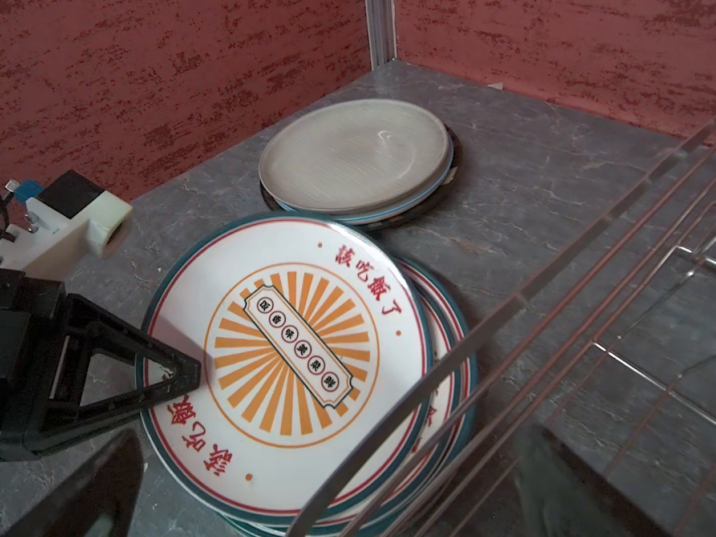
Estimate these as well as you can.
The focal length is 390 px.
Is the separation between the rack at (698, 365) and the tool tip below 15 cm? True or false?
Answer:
False
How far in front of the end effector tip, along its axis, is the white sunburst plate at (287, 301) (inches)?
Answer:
6.2 in
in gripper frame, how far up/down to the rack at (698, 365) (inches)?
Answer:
3.6 in down
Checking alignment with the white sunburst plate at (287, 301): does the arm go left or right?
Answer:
Left
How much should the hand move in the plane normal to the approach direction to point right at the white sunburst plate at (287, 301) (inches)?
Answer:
0.9 in left / 2.8 in down
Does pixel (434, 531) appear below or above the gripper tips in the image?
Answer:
Below
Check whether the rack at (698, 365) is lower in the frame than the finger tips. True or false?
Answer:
False
